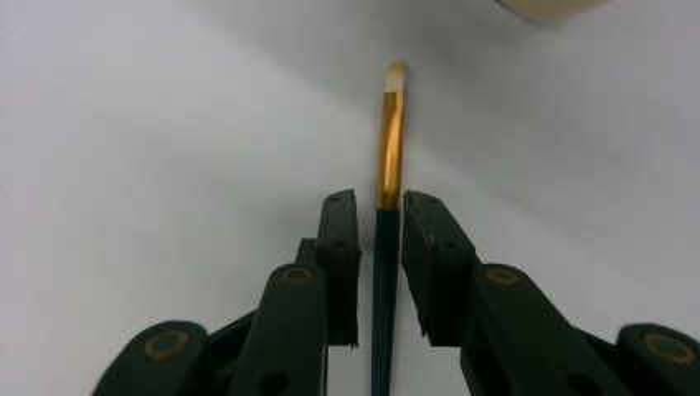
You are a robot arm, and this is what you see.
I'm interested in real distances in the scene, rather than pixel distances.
What's the straight distance from the spot at pixel 207,299 over to the spot at pixel 233,42?
=> 8cm.
Camera-to-spot at pixel 231,30 range?
=> 10cm.
7cm — is the spot at pixel 207,299 closer than that to the camera?
=> No.
Taking 23cm as the threshold, is the spot at pixel 70,202 beyond it from the camera?
=> No.
Can you estimate how far the spot at pixel 213,302 is from the spot at pixel 231,30?
=> 8cm.
